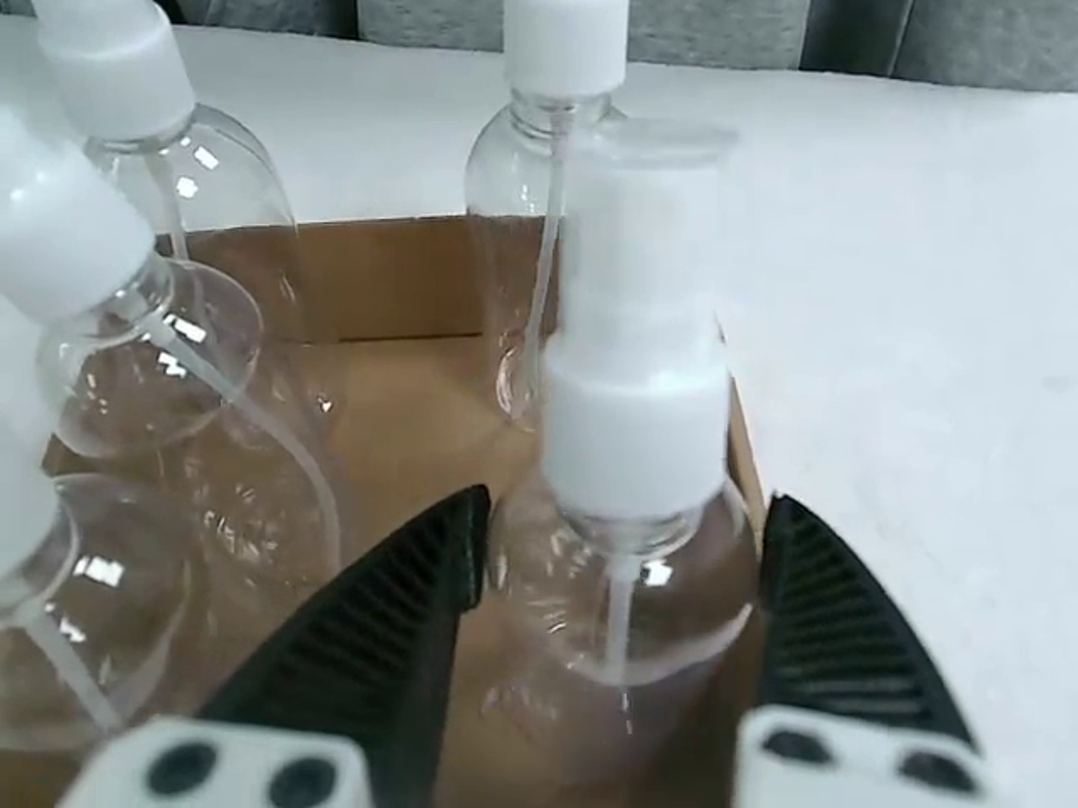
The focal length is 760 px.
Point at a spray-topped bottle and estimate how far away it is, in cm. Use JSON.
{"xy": [162, 379], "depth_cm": 13.1}
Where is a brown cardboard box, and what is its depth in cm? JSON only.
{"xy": [421, 433], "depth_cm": 22.7}
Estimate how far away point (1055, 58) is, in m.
0.292
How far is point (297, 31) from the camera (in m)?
0.358
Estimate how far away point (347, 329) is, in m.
0.244
